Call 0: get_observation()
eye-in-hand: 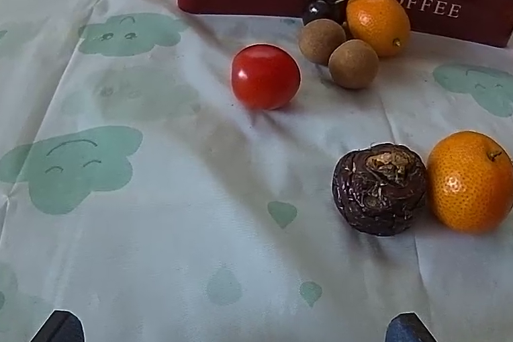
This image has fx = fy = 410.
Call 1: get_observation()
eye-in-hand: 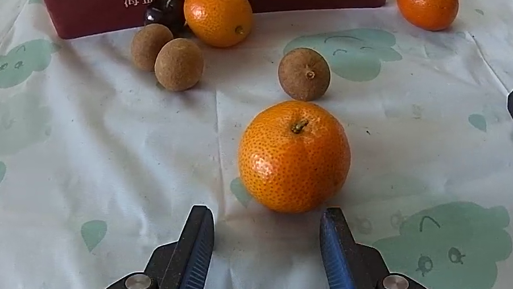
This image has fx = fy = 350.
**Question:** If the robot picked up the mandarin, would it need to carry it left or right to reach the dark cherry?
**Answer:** left

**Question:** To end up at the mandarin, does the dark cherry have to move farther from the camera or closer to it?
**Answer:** closer

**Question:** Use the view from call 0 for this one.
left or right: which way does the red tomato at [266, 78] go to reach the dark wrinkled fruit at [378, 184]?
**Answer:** right

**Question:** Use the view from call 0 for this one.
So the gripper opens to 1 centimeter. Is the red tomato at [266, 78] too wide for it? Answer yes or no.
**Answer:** Yes.

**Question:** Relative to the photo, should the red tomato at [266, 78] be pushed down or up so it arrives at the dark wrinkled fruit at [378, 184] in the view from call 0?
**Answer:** down

